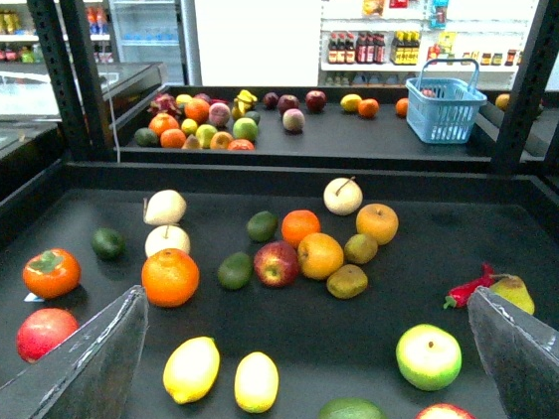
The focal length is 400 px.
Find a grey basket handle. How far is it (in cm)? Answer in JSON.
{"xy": [472, 86], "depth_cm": 144.4}
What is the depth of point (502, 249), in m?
0.821
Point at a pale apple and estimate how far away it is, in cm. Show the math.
Location: (428, 351)
Edges: (414, 386), (442, 330)
Apparent size = √((442 − 414)² + (386 − 330)²) = 63 px
Real size ≈ 8.6 cm
Distance from the camera = focal length × real size ÷ apparent size = 400 × 8.6 ÷ 63 = 54.6 cm
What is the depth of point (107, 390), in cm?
8.1
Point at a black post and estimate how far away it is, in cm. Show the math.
Location: (532, 79)
Edges: (521, 64), (549, 74)
Apparent size = √((549 − 521)² + (74 − 64)²) = 30 px
Real size ≈ 6.4 cm
Distance from the camera = focal length × real size ÷ apparent size = 400 × 6.4 ÷ 30 = 85.3 cm
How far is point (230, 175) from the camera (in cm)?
100.4
